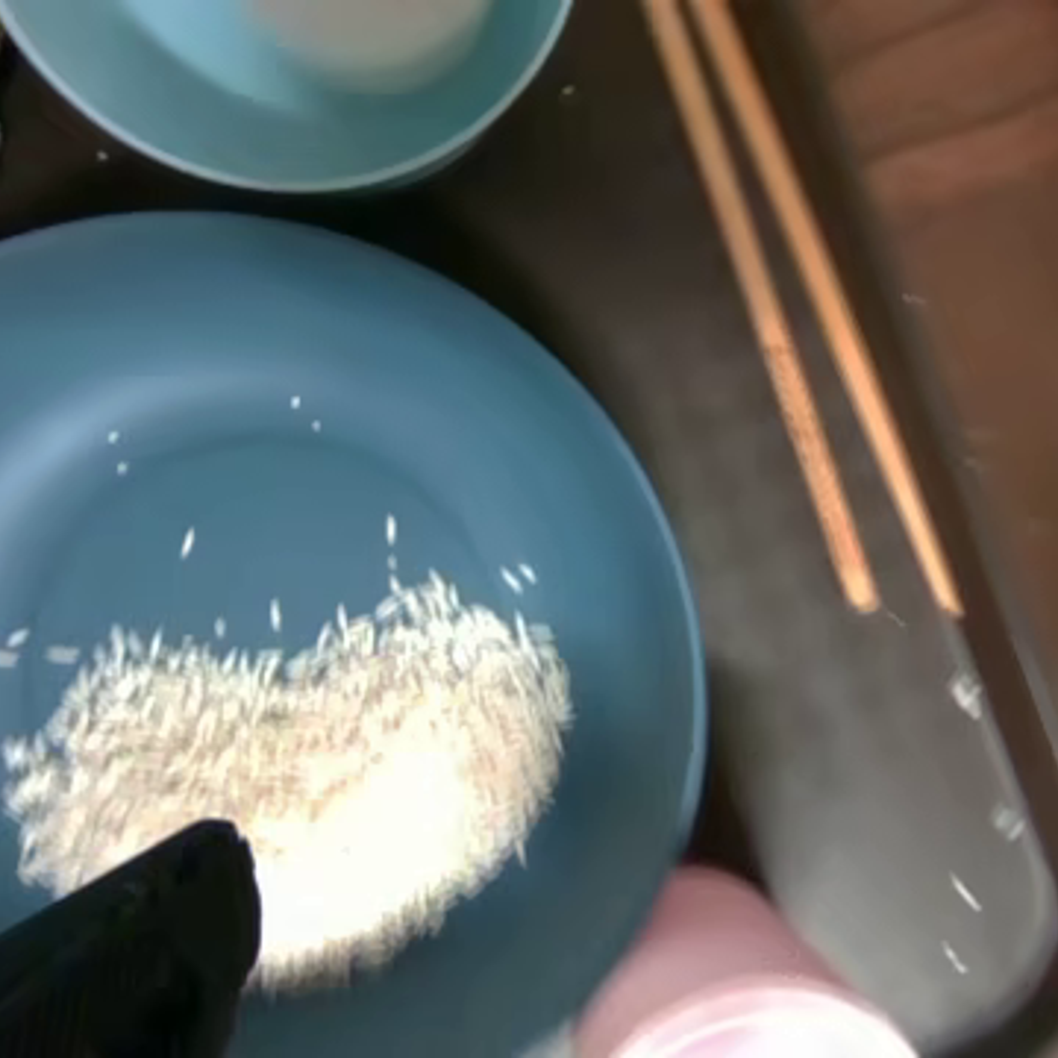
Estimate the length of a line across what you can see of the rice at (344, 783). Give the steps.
True size ≈ 13.3 cm
Opposite edges: (22, 840), (561, 746)
Size in pixels = √((561 − 22)² + (840 − 746)²) = 547 px
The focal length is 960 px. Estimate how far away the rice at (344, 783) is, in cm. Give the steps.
Depth = focal length × true size / size in pixels = 960 × 13.3 / 547 = 23.3 cm
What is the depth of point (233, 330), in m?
0.216
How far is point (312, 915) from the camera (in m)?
0.240
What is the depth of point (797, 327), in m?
0.250
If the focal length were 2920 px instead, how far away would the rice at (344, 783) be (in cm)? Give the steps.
Depth = focal length × true size / size in pixels = 2920 × 13.3 / 547 = 71.0 cm
